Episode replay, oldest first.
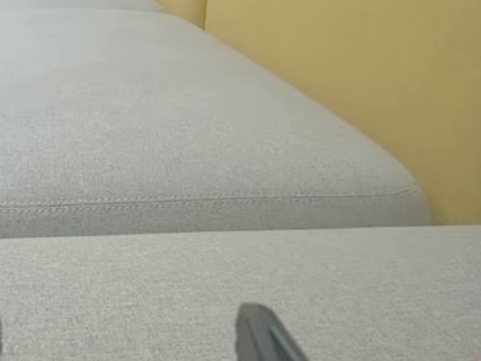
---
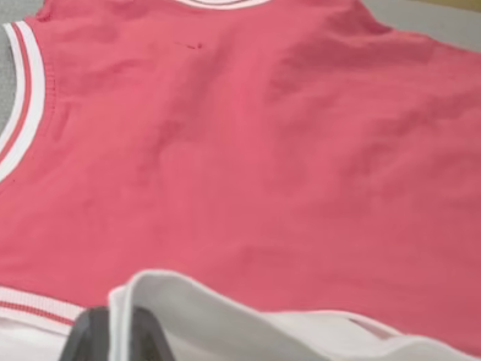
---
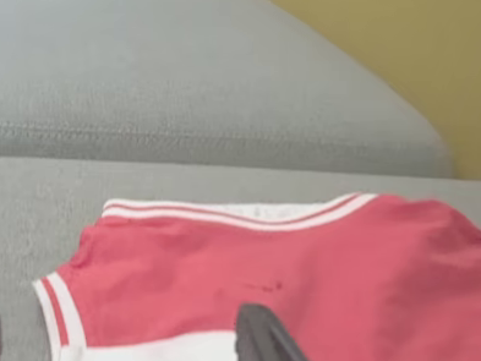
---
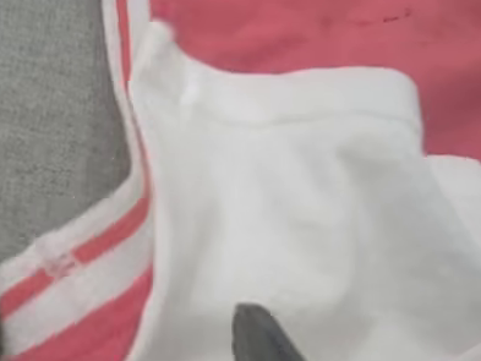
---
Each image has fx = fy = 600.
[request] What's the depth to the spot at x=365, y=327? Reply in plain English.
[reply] It's roughly 14.6 cm from the lens.
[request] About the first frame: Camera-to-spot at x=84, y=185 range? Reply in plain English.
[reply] 57.4 cm from the camera.
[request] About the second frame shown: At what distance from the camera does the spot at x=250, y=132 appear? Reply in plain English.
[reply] It's about 32.0 cm away.
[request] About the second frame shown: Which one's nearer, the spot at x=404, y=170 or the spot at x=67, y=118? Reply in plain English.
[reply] It looks like the spot at x=67, y=118 is nearer.
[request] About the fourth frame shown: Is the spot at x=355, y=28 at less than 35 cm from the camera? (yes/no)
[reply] yes
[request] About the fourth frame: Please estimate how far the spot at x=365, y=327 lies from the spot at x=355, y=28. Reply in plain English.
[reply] Approximately 10.6 cm.
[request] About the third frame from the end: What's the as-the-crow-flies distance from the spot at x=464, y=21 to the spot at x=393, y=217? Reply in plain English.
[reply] ~31.5 cm
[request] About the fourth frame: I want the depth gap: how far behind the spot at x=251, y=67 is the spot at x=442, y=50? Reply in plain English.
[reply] It's 3.7 cm farther away.
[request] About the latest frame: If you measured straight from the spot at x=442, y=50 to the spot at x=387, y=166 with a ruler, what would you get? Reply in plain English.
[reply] About 7.7 cm.
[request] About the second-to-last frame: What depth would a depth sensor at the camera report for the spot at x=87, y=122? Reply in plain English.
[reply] It's roughly 56.3 cm from the lens.
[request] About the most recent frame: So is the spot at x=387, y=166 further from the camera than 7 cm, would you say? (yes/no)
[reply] yes
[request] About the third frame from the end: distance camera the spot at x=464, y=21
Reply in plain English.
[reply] 56.5 cm from the camera.
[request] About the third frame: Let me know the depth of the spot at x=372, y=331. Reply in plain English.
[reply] About 26.5 cm.
